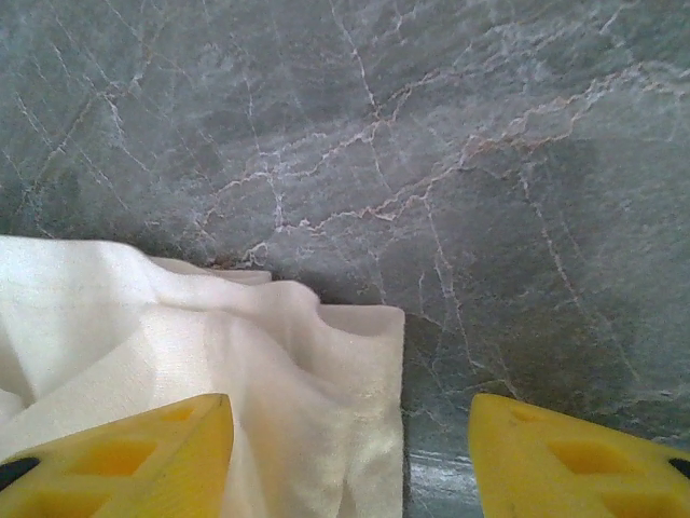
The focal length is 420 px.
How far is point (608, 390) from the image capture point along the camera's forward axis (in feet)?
0.294

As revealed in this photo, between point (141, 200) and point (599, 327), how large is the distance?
127mm

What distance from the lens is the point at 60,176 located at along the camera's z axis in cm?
13.9

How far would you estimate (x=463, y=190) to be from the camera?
9.4 centimetres

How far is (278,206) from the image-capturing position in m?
0.111

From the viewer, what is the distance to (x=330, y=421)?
0.333ft

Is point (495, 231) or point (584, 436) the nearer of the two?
point (584, 436)

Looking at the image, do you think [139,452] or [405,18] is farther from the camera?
[405,18]

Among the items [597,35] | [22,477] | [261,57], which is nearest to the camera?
[22,477]

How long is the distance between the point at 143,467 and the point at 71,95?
121 millimetres

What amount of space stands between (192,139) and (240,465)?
8.9 cm

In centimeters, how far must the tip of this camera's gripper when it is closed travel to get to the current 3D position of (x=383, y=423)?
1.6

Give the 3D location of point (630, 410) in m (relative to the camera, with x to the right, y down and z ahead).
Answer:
(0.060, 0.033, 0.089)

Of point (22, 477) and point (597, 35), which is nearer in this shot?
point (22, 477)

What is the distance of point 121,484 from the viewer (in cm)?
5.9

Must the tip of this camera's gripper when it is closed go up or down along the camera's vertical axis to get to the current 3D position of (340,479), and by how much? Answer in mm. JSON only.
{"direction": "down", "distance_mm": 22}

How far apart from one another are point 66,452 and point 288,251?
6.3 centimetres

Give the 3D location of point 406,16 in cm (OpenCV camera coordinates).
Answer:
(1.3, -5.3, 9.2)

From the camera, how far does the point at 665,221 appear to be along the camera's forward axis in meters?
0.081

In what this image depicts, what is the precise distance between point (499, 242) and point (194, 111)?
0.088m

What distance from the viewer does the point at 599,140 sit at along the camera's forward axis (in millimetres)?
83

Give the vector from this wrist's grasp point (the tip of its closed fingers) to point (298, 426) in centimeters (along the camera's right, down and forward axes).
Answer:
(-1.3, 0.7, 1.0)

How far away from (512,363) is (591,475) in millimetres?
36

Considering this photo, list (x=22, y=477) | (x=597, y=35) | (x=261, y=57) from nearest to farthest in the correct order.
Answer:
(x=22, y=477), (x=597, y=35), (x=261, y=57)

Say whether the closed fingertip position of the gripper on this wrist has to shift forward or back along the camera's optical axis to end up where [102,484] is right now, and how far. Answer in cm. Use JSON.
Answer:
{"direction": "back", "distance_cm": 3.4}

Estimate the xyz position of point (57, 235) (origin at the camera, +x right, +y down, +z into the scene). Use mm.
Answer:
(-100, -7, 144)

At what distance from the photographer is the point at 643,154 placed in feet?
0.266
